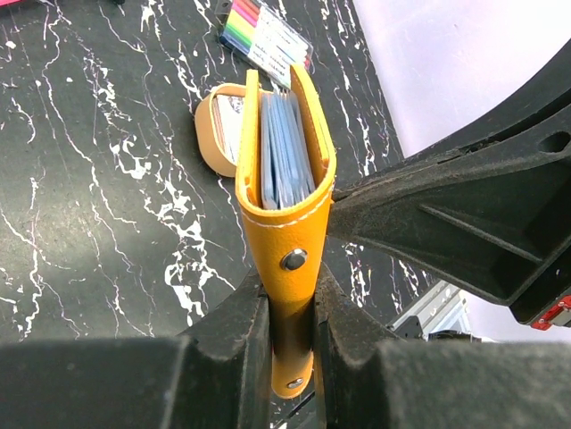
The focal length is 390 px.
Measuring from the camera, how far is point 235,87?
451 mm

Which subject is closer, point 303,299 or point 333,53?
point 303,299

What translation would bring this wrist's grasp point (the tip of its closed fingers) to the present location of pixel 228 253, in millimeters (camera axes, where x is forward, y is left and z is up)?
(296, 68, -25)

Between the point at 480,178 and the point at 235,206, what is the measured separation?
35.8 cm

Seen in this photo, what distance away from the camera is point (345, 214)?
5.51 inches

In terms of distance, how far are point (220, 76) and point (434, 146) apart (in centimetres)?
40.3

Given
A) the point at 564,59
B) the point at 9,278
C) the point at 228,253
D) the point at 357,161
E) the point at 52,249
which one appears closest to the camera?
the point at 564,59

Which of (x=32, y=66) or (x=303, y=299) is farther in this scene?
(x=32, y=66)

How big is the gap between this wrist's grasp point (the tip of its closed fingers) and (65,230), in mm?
273

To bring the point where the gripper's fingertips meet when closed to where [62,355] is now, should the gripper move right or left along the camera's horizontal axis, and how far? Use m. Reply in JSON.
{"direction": "left", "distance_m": 0.022}

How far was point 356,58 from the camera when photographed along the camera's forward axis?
71.2cm

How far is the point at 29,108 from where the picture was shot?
13.44 inches

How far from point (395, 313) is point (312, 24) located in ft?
1.645

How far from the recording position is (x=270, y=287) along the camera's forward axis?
0.330ft

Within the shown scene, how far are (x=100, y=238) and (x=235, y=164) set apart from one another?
0.151 meters

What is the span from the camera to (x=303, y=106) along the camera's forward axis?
0.117m

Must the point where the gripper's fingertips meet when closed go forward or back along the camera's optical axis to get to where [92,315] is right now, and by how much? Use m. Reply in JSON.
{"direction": "forward", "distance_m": 0.191}

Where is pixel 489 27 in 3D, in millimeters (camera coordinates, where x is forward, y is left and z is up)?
(629, -341, 313)

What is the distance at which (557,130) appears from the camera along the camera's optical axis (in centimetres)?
11.7

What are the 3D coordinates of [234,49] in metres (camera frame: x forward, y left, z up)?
(0.505, 0.066, 0.214)

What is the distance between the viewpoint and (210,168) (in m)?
0.451

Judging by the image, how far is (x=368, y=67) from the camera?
73.6 centimetres

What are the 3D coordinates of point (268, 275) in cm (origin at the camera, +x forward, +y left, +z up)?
(9.8, 0.4, -1.5)

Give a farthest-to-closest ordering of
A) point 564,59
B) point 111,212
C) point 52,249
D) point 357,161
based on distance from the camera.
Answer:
point 357,161 > point 111,212 > point 52,249 > point 564,59

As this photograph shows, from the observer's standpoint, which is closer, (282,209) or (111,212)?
(282,209)

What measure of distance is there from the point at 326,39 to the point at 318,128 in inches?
24.63

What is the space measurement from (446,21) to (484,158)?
2.205 ft
